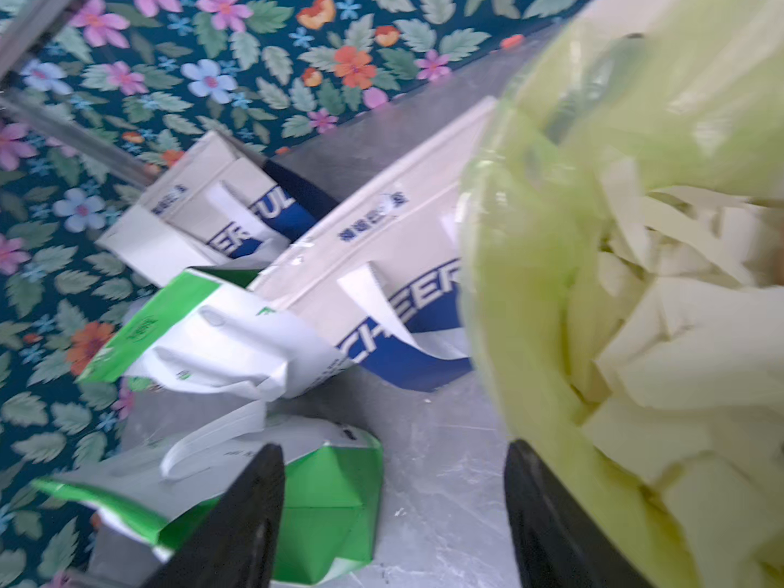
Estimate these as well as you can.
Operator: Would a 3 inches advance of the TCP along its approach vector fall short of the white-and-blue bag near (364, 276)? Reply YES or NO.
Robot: YES.
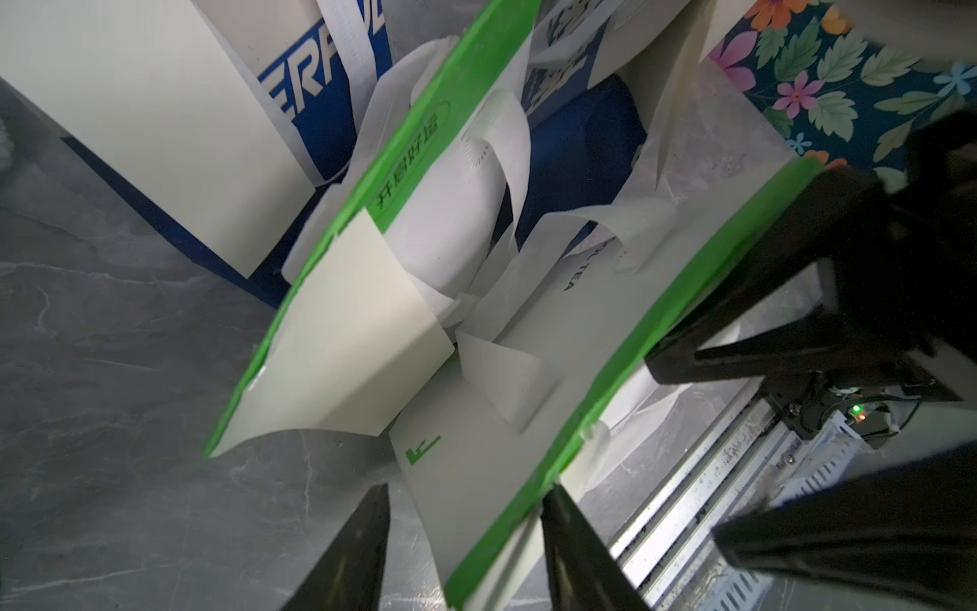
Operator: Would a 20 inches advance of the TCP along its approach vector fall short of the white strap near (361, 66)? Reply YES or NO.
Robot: NO.
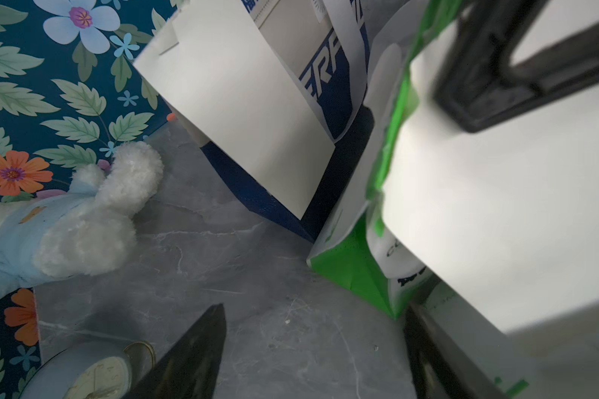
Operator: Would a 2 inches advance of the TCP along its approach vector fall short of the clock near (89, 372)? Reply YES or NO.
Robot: YES.
